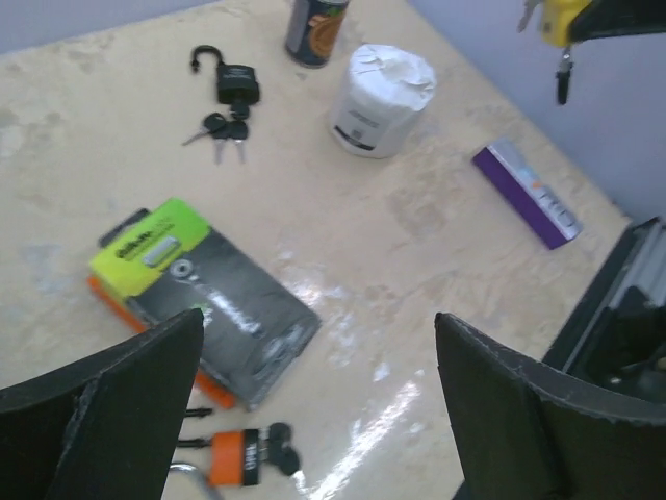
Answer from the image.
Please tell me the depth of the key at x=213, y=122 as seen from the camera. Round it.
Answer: 0.51 meters
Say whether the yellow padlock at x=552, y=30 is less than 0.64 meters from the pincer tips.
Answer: Yes
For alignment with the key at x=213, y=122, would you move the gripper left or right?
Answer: Left
